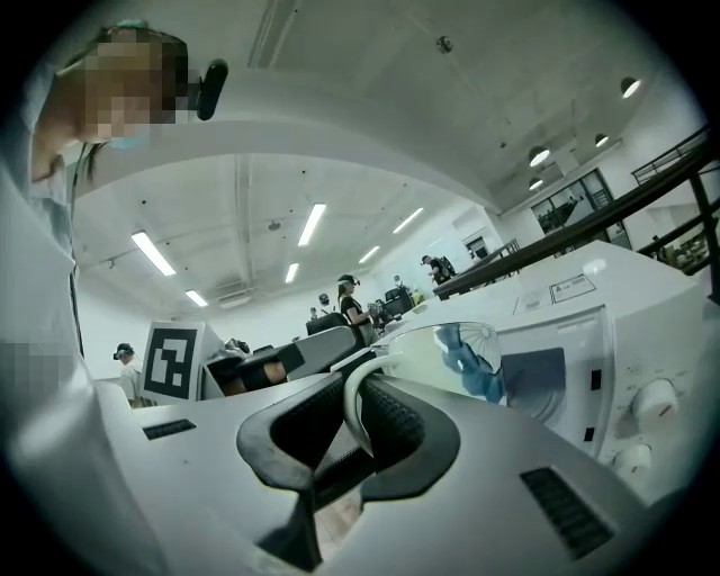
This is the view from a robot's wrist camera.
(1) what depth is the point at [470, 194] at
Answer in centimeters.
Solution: I'd say 262 cm.
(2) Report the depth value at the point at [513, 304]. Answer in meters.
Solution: Roughly 0.18 m.
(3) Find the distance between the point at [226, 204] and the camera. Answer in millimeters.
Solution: 2150 mm.
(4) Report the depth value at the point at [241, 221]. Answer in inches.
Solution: Roughly 102 in from the viewpoint.
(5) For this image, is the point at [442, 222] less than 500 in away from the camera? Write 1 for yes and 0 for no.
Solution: 1
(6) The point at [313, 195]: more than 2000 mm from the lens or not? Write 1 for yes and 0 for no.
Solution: 1
